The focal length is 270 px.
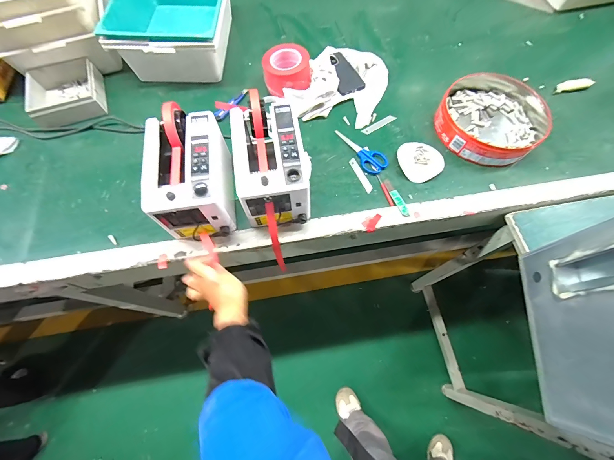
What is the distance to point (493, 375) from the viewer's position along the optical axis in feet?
3.633

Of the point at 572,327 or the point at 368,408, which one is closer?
the point at 572,327

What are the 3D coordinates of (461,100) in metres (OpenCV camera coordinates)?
(0.407, -0.340, 0.714)

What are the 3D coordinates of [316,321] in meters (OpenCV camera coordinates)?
(0.043, 0.398, 1.188)

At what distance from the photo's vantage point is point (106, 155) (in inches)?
27.01

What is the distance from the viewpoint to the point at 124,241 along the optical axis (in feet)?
1.971

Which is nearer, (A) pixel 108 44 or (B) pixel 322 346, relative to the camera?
(A) pixel 108 44

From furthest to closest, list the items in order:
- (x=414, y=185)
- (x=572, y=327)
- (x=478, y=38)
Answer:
(x=478, y=38) → (x=414, y=185) → (x=572, y=327)

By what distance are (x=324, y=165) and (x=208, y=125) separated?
0.279 meters

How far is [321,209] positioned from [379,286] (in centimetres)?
76.9

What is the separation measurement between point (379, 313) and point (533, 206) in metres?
0.758

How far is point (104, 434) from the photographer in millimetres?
1077

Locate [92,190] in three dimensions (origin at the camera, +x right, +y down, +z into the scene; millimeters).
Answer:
(-512, -94, 649)

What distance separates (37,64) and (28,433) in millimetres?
1295

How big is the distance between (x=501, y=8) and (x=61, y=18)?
1186 millimetres

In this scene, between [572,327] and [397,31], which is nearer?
[572,327]

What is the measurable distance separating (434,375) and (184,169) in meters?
1.220

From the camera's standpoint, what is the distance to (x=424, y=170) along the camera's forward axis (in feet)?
2.158

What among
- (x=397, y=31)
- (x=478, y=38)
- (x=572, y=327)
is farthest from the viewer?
(x=397, y=31)

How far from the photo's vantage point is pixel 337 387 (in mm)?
1110

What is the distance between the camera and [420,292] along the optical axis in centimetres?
123.3

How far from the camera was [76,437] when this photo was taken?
3.444 feet

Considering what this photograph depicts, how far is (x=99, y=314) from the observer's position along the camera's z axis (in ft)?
4.040
